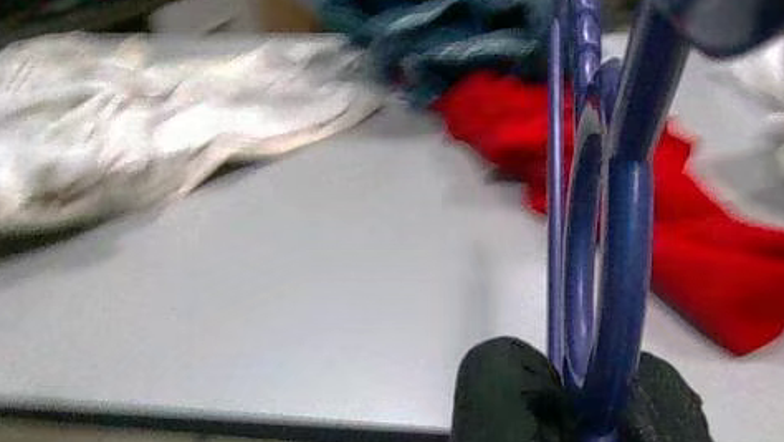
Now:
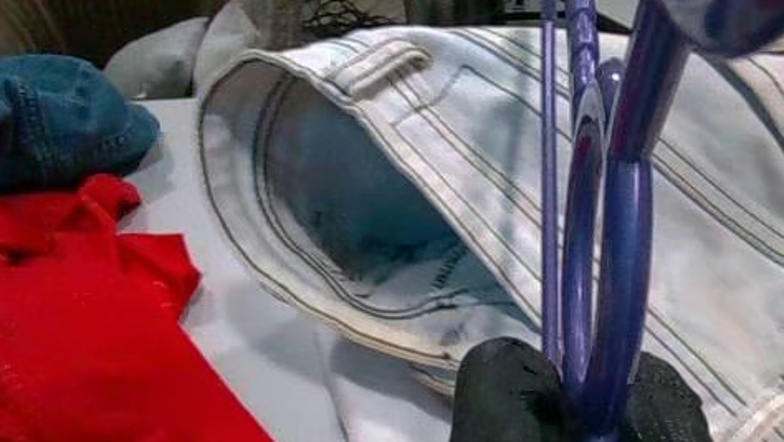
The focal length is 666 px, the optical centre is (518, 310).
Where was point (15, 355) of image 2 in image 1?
hidden
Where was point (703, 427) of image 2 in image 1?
on the gripper
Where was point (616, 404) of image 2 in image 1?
on the gripper
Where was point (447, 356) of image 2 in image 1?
out of view
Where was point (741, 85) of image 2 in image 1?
out of view
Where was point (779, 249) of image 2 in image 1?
out of view
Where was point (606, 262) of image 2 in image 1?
on the gripper
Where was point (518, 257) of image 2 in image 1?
out of view
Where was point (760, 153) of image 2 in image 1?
out of view
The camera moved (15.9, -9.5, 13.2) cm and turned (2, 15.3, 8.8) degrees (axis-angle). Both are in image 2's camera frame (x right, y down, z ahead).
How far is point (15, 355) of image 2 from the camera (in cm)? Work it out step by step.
Same point in image 1: hidden, so can't triangulate
Depth by eye ≈ 27.2 cm
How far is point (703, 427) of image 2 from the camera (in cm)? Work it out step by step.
Same point in image 1: it moves with the camera, so can't triangulate
Depth by eye ≈ 7.3 cm
